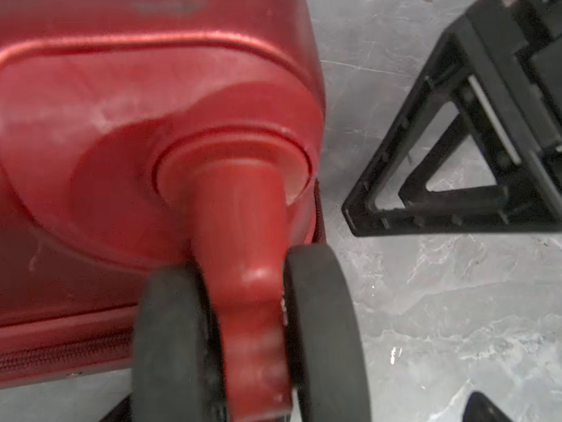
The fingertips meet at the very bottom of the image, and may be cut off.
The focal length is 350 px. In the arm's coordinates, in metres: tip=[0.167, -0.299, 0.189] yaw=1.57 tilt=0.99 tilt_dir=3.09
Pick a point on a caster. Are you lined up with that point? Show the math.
Caster: pixel (323, 332)
Where the gripper would land if lowered straight down: (307, 414)
Offset right in the image ≈ 0.001 m
Offset up in the image ≈ 0.013 m
Image right, in the arm's axes = (cos(yaw), sin(yaw)) = (cos(1.57), sin(1.57)) = (0.001, 1.000)
Image up, in the arm's axes = (-sin(yaw), cos(yaw)) = (-1.000, 0.001)
Move = offset right · image right + offset up · image up = 0.001 · (0.001, 1.000) + 0.013 · (-1.000, 0.001) = (-0.013, 0.001) m
New position = tip + move = (0.167, -0.299) + (-0.013, 0.001) = (0.154, -0.298) m
Distance to move = √((-0.013)² + 0.001²) = 0.013 m
Lined up (within 0.02 m)? 0.013 < 0.02, so yes
